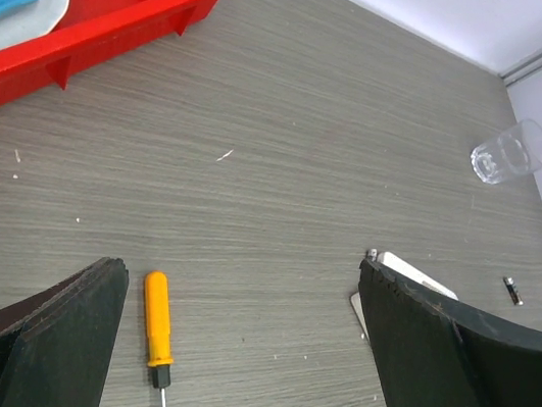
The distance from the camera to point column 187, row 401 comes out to 30.6 centimetres.
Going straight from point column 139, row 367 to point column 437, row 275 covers 39.5 centimetres.
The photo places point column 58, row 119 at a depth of 32.8 centimetres.
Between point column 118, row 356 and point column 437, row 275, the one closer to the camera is point column 118, row 356.
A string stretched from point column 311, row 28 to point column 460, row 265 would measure 39.0 centimetres.
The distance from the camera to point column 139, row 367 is 29.6 centimetres.
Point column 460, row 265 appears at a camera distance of 56.5 centimetres.
